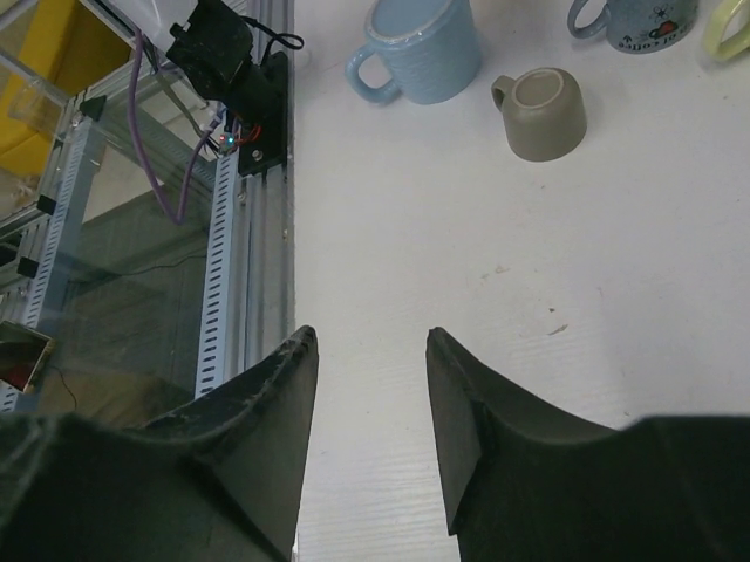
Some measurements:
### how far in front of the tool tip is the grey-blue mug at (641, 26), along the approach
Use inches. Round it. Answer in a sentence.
In the pointing direction, the distance still to close between the jaws and the grey-blue mug at (641, 26) is 12 in.

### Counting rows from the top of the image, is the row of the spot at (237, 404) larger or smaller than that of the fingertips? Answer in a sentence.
The row number is larger for the spot at (237, 404).

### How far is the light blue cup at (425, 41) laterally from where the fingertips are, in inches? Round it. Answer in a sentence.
To line the gripper up with the light blue cup at (425, 41), it needs to move 2 in right.

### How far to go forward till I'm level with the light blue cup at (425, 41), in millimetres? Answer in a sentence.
The remaining forward travel before the fingers are even with the light blue cup at (425, 41) is 343 mm.

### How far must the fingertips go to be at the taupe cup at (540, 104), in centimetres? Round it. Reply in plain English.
Straight-line range from the fingertips to the taupe cup at (540, 104): 29 cm.

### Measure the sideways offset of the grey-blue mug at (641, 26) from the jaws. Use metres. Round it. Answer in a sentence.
The lateral shift required before the jaws line up with the grey-blue mug at (641, 26) is 0.22 m right.

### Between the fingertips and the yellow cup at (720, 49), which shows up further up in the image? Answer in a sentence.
The yellow cup at (720, 49) is further up in the image.

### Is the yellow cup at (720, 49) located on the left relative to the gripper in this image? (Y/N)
N.

